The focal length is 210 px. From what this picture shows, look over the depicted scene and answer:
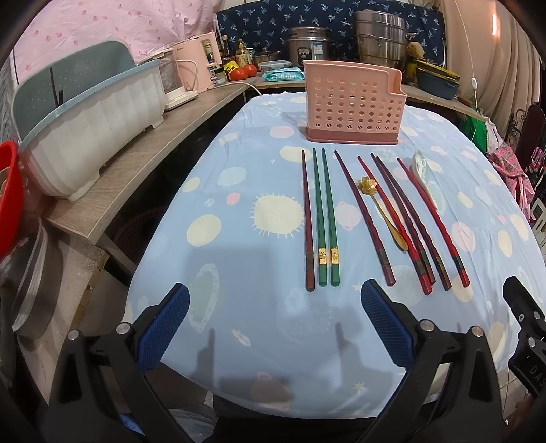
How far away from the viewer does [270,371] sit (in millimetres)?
139

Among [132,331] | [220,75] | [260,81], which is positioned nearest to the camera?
[132,331]

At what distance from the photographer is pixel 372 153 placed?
1.047ft

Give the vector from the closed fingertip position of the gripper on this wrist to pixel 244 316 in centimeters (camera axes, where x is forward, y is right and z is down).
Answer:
(4.3, -2.6, 5.1)

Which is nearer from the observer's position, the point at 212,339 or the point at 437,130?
the point at 212,339

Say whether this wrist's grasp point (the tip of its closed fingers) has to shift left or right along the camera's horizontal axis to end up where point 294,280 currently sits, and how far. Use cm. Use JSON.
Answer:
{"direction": "right", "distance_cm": 2.0}

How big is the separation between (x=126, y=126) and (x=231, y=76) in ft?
2.24

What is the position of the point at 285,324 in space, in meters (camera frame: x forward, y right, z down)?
(0.166, 0.010, 0.089)

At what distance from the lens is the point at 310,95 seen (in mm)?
298

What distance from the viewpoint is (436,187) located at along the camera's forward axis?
0.26m

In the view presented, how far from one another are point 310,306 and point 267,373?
0.235ft

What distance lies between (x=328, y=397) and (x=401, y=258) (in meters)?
0.15

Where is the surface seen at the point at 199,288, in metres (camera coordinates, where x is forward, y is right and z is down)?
(0.197, -0.075, 0.068)

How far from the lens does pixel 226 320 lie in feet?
0.57

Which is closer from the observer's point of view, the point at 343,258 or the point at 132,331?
the point at 132,331

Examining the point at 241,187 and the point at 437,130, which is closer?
the point at 241,187

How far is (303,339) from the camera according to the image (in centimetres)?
15.5

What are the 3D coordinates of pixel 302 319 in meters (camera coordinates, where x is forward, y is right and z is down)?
(0.167, 0.025, 0.085)

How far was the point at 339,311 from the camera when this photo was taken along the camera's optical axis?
0.17 m

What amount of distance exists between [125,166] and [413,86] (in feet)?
3.87

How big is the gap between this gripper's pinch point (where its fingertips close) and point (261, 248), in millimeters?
92

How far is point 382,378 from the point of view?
11.9cm

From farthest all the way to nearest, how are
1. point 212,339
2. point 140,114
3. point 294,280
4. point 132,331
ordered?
point 140,114
point 294,280
point 212,339
point 132,331

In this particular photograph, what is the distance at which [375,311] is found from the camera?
93 millimetres

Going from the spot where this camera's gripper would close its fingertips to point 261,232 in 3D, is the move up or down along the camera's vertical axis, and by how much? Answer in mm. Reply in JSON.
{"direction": "up", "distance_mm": 22}

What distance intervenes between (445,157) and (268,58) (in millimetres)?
1105

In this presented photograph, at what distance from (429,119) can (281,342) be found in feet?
2.25
